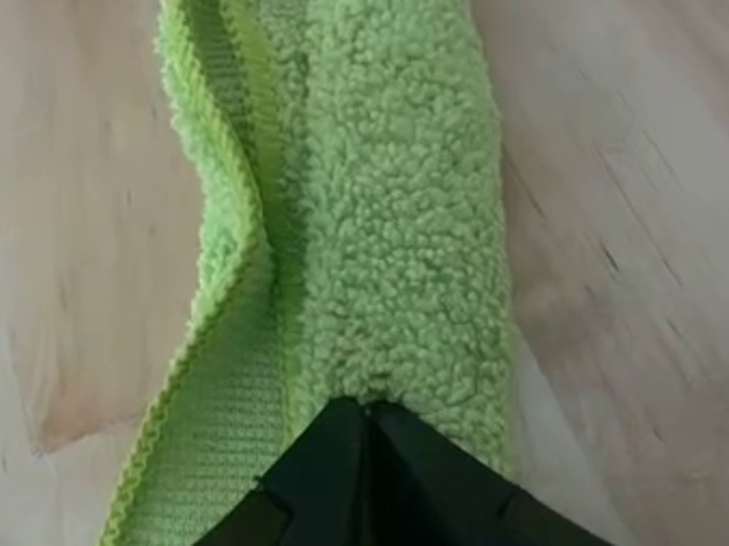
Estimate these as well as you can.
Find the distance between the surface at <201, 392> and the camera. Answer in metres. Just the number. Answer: 0.106
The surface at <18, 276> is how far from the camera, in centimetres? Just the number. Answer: 12.5
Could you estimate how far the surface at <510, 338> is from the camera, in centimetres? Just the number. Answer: 10.4
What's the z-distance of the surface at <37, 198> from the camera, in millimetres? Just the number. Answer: 130
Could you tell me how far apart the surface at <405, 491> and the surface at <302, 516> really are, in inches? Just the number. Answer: 0.7
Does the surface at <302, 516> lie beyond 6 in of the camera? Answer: Nope
